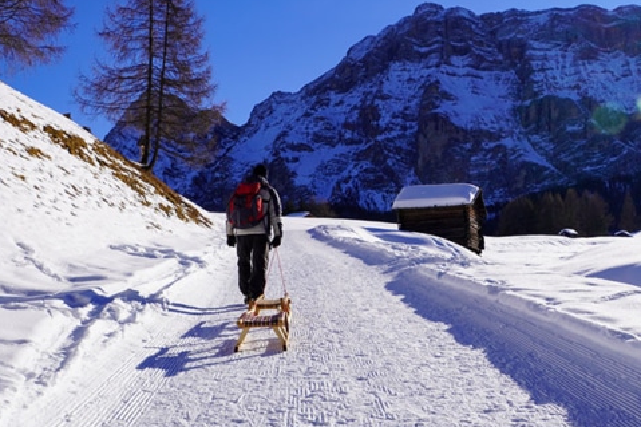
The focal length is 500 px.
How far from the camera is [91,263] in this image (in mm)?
8576

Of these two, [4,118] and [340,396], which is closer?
[340,396]

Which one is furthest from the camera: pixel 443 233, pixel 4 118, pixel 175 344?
pixel 443 233

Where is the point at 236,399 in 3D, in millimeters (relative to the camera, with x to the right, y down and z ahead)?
(-604, 1335, 3556)

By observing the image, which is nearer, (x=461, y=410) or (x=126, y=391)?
(x=461, y=410)

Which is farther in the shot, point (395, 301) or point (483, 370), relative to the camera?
point (395, 301)

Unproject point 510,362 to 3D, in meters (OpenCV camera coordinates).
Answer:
(1.59, 1.25, 4.15)

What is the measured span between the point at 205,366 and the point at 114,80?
1969 cm

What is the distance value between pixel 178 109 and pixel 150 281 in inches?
598

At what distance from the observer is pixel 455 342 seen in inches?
191

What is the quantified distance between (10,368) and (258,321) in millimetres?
2075

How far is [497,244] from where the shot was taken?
35032 mm

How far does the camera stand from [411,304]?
6848 mm

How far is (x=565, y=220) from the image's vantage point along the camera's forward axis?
7888 centimetres

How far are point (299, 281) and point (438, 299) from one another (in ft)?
9.94

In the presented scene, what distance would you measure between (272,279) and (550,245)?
2919 cm

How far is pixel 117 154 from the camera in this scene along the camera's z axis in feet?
64.1

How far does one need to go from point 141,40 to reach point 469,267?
17.7 metres

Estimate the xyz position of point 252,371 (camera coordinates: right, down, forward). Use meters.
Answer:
(-0.58, 1.34, 4.20)

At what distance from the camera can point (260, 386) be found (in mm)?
3819

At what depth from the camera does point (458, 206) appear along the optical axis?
25.8 meters

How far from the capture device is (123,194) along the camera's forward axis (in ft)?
48.0

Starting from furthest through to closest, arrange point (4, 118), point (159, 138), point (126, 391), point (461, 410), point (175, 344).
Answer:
point (159, 138) > point (4, 118) > point (175, 344) > point (126, 391) > point (461, 410)
